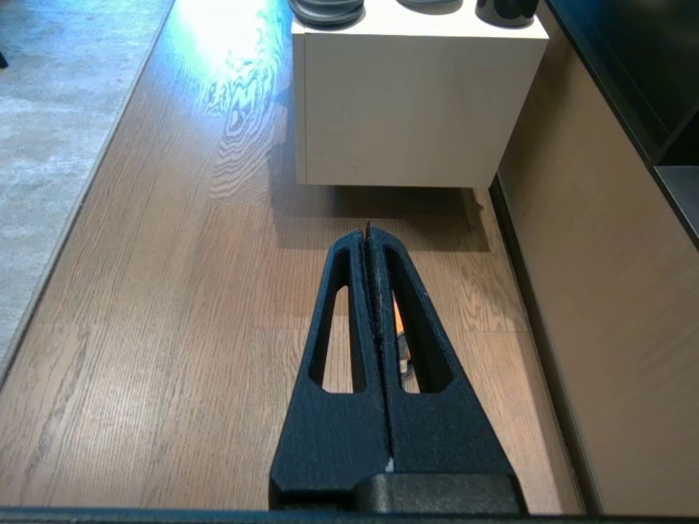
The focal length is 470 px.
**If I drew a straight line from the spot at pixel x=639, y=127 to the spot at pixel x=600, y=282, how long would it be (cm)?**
20.8 cm

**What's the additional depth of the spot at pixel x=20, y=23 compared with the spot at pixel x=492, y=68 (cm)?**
68.2 cm

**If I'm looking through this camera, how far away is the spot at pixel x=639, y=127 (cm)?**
59.6 cm

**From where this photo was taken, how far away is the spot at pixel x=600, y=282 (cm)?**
66.7 cm

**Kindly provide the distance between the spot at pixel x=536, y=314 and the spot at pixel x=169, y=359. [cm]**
65.0 cm

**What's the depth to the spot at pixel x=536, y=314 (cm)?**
85.4 cm

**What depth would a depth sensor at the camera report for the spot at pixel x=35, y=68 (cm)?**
128.4 cm

